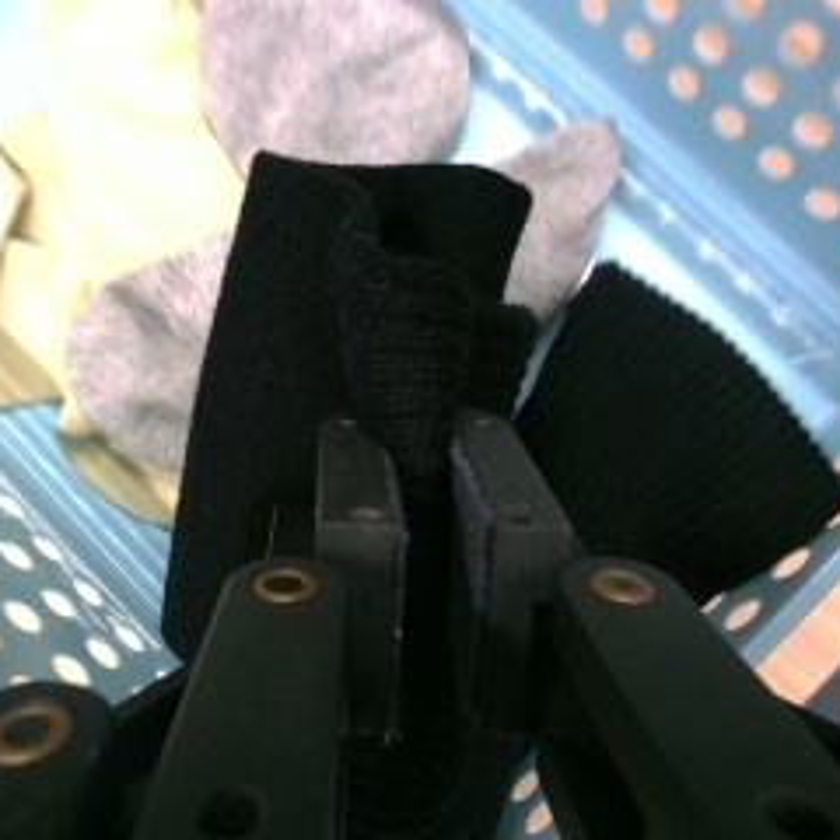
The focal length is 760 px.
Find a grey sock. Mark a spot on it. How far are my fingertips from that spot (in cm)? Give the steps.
Where the fingertips would meet: pixel (401, 463), depth ≈ 11.2 cm
Grey sock: pixel (334, 78), depth ≈ 20.5 cm
Ahead = object depth - fingertip depth = 20.5 - 11.2 = 9.3 cm
Right of the fingertips ≈ -1.1 cm
Down from the fingertips ≈ -9.9 cm
Straight-line distance = sqrt(ahead^2 + right^2 + down^2) = sqrt(9.3^2 + (-1.1)^2 + (-9.9)^2) = 13.6 cm
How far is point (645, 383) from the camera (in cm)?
15.9
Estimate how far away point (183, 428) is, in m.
0.19
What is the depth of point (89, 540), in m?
0.20
